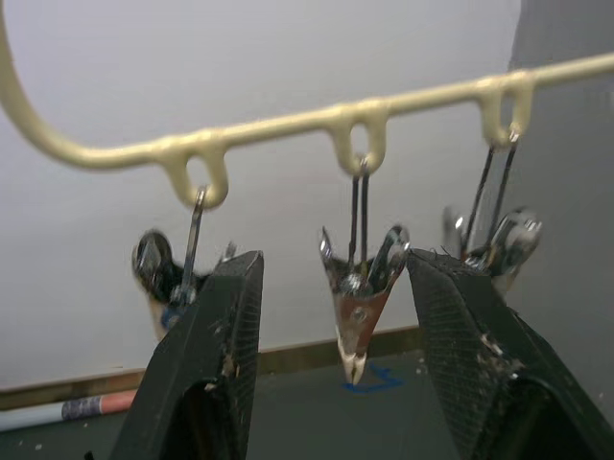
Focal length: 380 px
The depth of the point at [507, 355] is 0.061 metres.
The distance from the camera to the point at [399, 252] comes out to 0.112 metres.
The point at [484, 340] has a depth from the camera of 0.064 metres.
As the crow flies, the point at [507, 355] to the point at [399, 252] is 0.053 metres.
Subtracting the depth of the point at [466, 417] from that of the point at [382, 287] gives 0.042 metres.
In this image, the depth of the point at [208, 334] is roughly 0.067 metres.
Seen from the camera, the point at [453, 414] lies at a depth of 0.076 metres.
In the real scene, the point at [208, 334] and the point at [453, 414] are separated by 0.052 metres, point to point.
